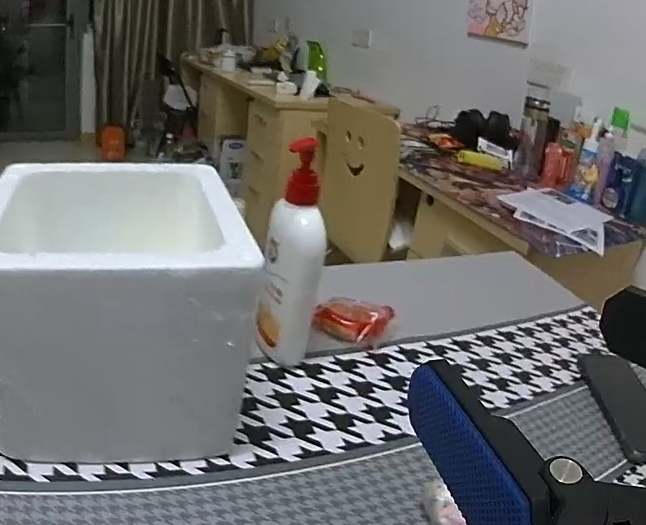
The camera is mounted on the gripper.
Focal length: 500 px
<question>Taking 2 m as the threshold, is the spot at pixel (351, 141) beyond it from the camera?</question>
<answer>No</answer>
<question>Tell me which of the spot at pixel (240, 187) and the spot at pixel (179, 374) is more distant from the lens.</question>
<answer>The spot at pixel (240, 187)</answer>
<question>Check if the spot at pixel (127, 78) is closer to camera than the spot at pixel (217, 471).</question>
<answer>No</answer>
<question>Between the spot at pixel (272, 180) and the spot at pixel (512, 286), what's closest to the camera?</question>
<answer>The spot at pixel (512, 286)</answer>
